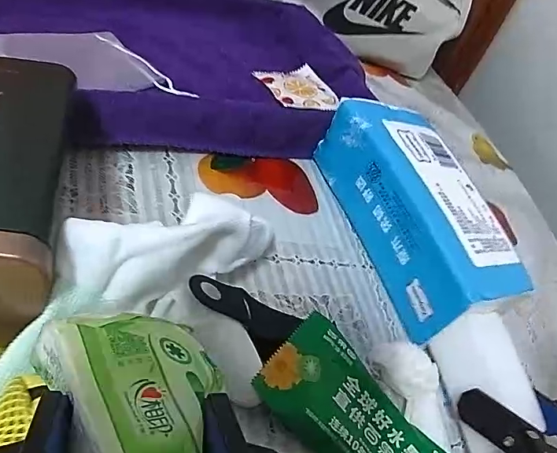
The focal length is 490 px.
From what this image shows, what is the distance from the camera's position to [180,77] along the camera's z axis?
345 millimetres

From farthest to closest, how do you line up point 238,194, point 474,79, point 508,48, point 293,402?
1. point 474,79
2. point 508,48
3. point 238,194
4. point 293,402

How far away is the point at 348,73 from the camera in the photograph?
418mm

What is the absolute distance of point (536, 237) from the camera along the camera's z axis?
1.579 ft

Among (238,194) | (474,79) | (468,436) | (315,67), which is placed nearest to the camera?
(468,436)

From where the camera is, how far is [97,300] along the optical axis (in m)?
0.165

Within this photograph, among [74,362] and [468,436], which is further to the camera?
[468,436]

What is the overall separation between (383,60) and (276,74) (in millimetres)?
220

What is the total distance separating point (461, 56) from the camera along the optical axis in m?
0.770

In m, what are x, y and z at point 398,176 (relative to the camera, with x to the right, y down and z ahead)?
(0.072, -0.030, 0.280)

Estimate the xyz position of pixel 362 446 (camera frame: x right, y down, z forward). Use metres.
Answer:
(0.042, 0.095, 0.200)

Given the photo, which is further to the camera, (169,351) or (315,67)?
(315,67)

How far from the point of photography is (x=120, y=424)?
96mm

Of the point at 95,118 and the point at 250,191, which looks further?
the point at 250,191

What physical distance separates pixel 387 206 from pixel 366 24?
0.316 m

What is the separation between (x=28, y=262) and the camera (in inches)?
5.30

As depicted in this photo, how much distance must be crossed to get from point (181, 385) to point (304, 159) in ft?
0.838

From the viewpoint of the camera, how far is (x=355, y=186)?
312mm

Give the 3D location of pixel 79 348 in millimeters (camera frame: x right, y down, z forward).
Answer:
(-48, 30, 108)

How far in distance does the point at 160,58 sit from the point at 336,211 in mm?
176

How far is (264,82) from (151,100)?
0.151m

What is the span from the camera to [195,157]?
293 millimetres

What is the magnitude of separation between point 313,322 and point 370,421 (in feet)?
0.177
